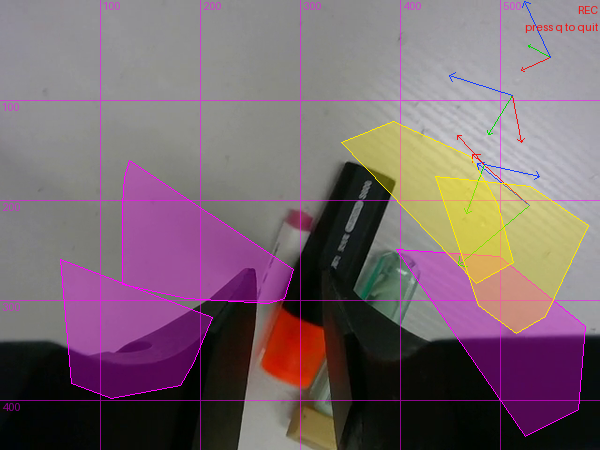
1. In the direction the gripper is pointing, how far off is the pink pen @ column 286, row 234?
Approximately 1.0 inches.
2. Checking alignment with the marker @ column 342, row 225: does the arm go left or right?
Right.
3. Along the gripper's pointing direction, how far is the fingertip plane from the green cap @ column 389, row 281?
Approximately 0.3 inches.
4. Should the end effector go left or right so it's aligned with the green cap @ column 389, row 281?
Right.
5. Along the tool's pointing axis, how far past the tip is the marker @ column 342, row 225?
Approximately 0.9 inches.
